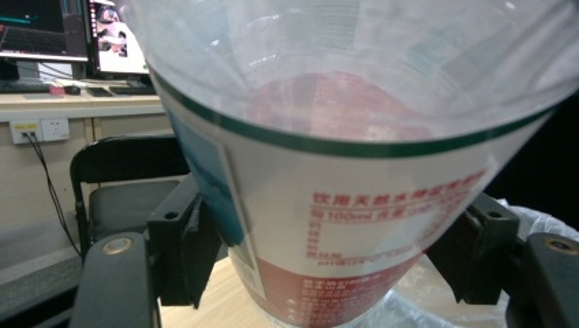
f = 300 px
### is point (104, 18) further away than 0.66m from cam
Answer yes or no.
Yes

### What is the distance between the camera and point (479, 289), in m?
0.076m

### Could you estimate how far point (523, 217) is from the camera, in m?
0.294m

